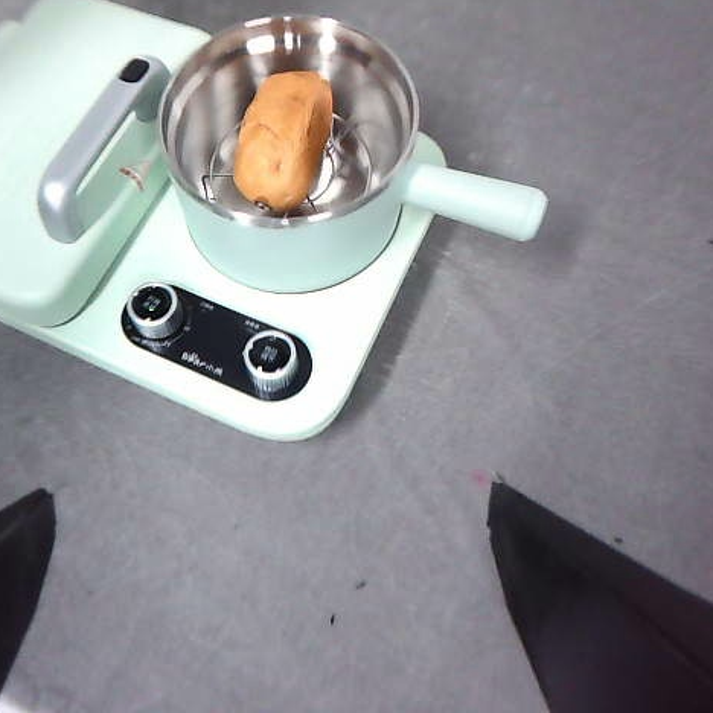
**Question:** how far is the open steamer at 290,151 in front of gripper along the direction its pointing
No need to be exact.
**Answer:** 12 inches

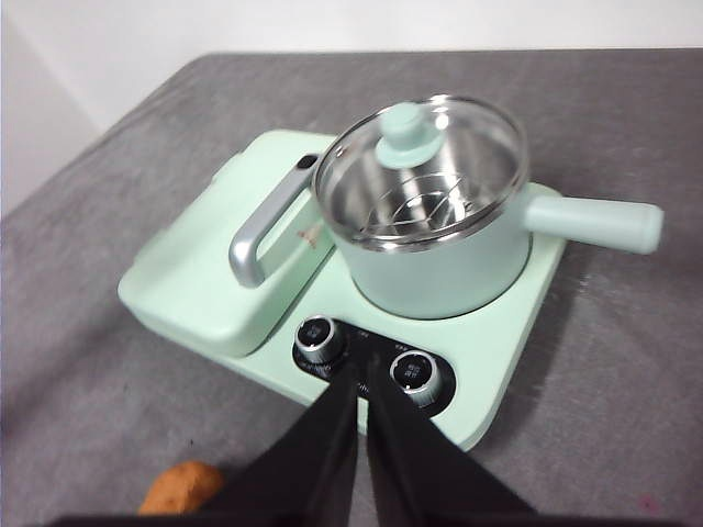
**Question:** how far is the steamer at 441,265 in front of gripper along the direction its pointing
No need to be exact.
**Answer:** 8 inches

